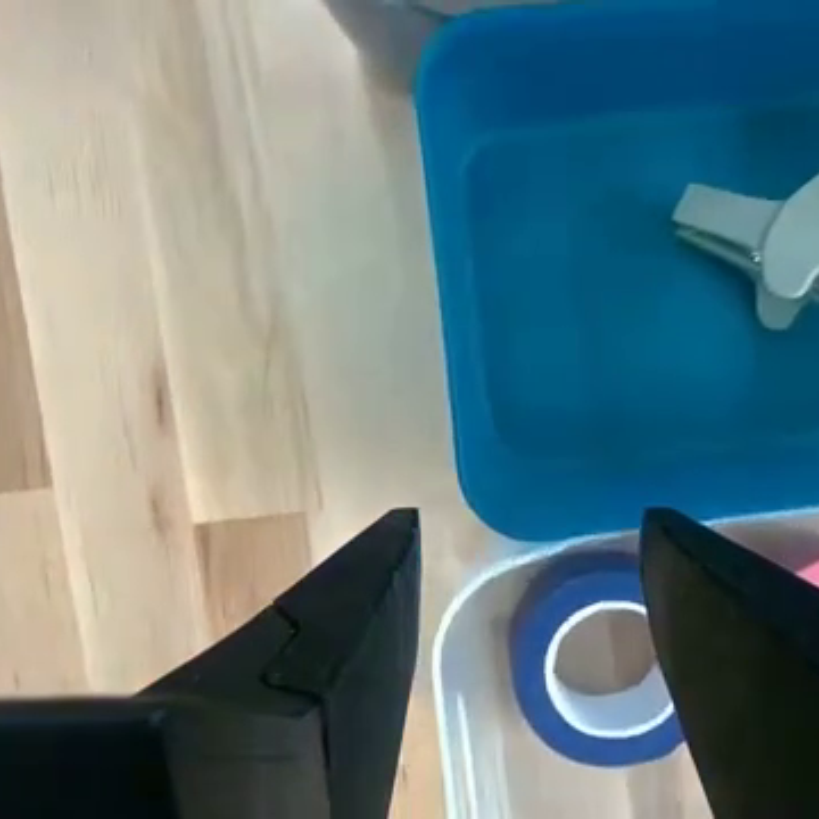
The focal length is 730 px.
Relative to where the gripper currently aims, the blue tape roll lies 1.3 in right and 4.5 in down.
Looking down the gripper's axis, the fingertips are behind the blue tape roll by 3.1 in.
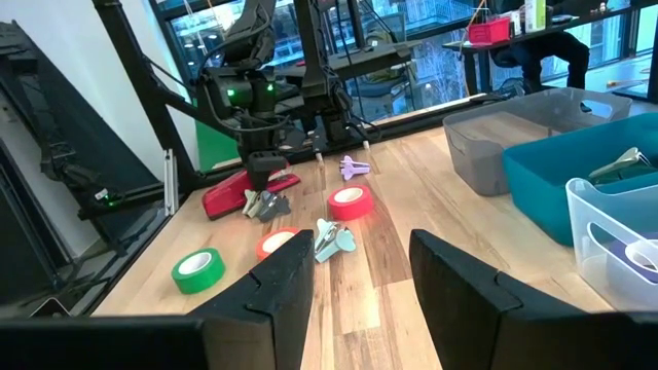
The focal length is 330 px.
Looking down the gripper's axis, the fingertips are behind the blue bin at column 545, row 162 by 11.3 in.
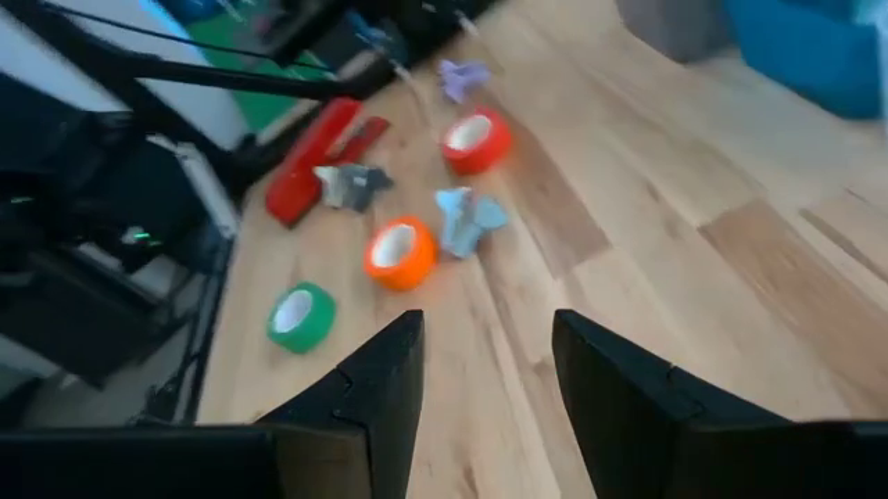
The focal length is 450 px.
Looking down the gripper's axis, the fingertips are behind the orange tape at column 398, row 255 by 10.2 in.
